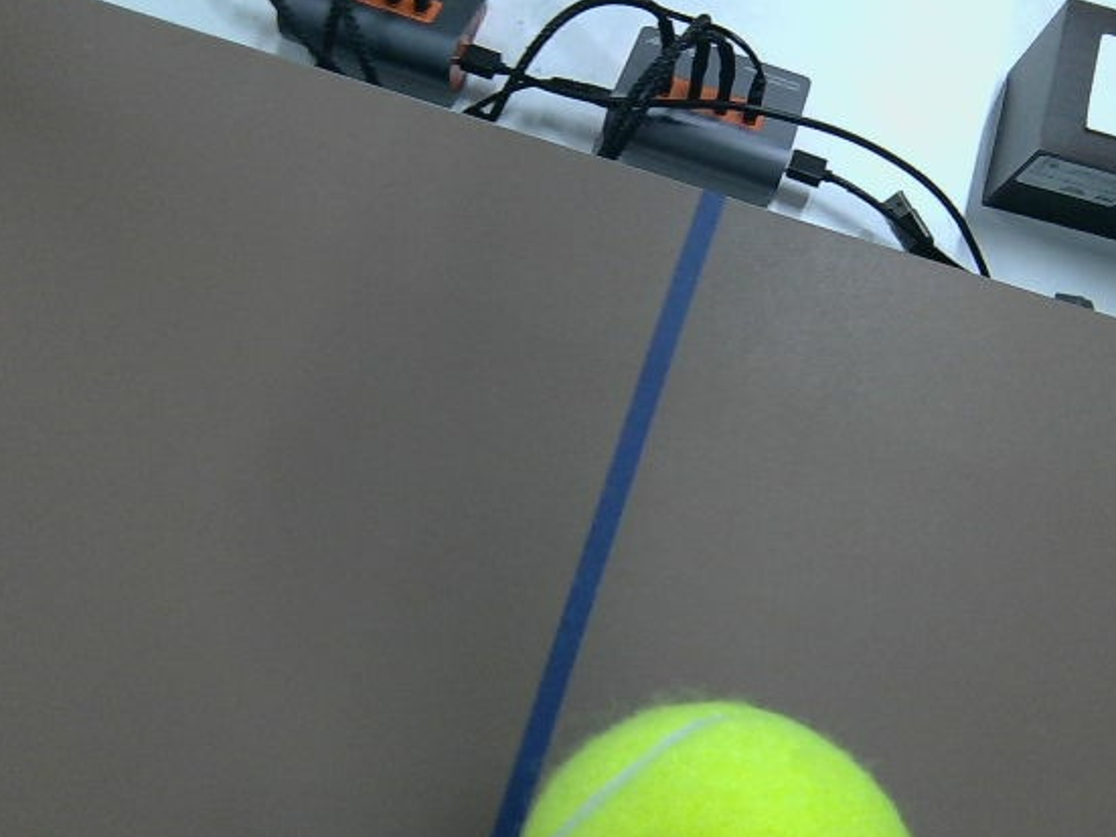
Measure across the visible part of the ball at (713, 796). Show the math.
Real span ≈ 5.9 cm
Opposite edges: (539, 796), (886, 796)
Span in pixels = 886 - 539 = 347 px
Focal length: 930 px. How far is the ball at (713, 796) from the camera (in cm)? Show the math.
Distance from the camera = focal length · real span / span in pixels = 930 · 5.9 / 347 = 15.8 cm
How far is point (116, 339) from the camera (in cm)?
36.8
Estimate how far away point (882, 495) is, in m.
0.364
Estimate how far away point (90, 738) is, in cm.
34.5
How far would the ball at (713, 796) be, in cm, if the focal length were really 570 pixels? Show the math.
Distance from the camera = focal length · real span / span in pixels = 570 · 5.9 / 347 = 9.7 cm
